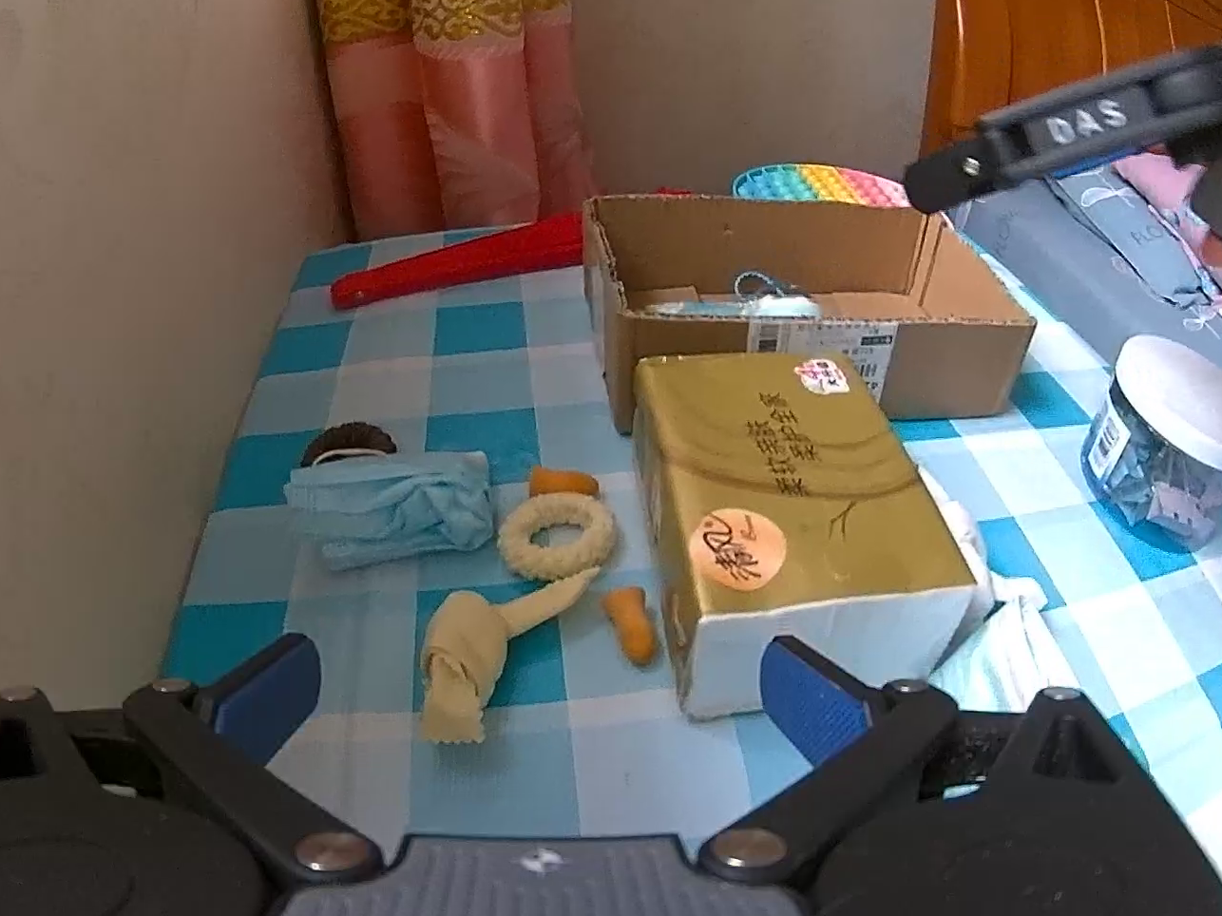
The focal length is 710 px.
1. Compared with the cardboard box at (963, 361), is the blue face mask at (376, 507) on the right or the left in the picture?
left
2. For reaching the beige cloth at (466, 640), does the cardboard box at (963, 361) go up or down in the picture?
down
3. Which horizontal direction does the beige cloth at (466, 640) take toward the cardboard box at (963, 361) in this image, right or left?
right
